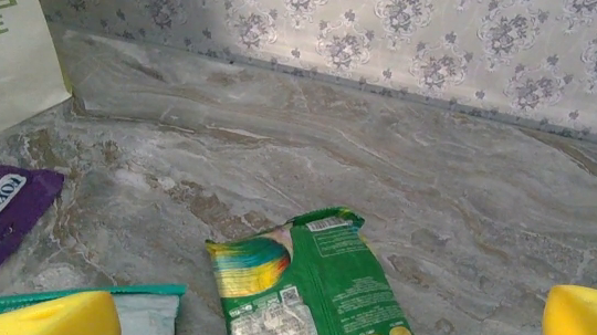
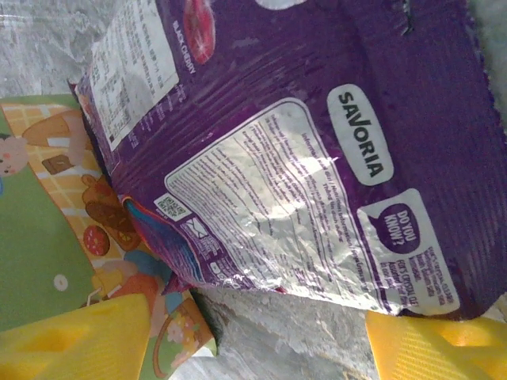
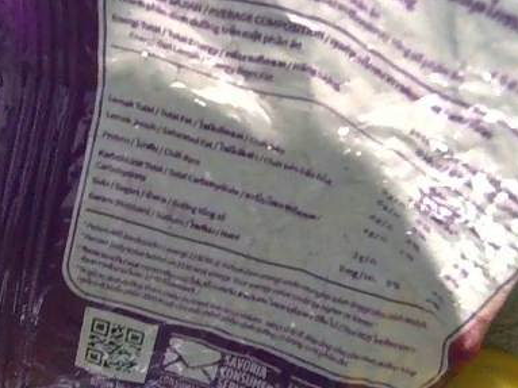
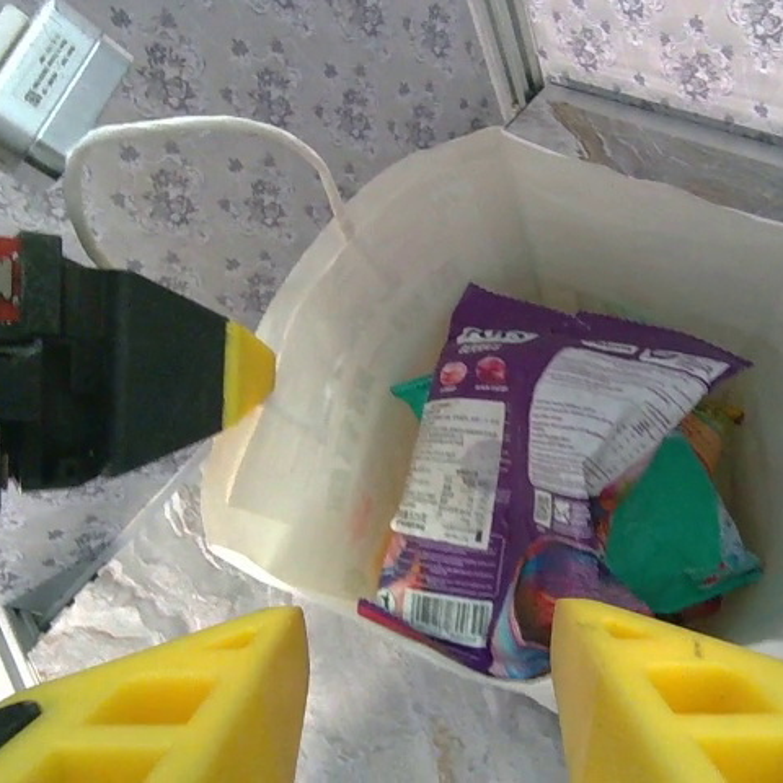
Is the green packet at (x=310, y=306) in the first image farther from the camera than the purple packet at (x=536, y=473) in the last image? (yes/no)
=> Yes
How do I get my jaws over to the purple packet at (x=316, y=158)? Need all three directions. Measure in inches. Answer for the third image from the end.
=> Right 0.5 inches, then up 1.9 inches, then back 0.1 inches
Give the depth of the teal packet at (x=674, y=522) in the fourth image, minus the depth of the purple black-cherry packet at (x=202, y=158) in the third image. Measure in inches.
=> 8.2 inches
